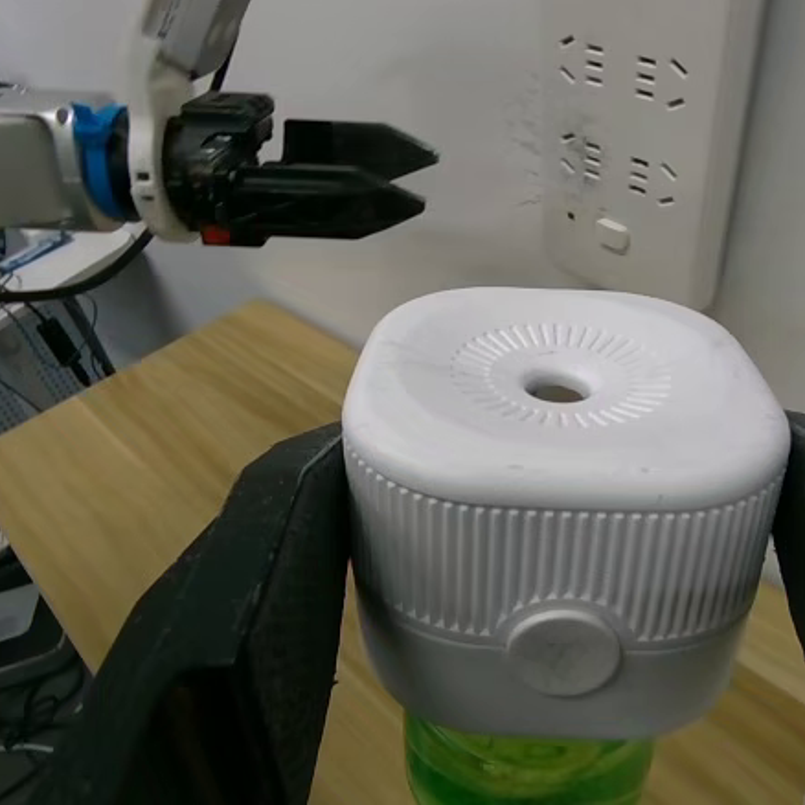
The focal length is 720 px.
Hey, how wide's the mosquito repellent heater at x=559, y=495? 48 mm
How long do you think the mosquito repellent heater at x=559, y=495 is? 68 mm
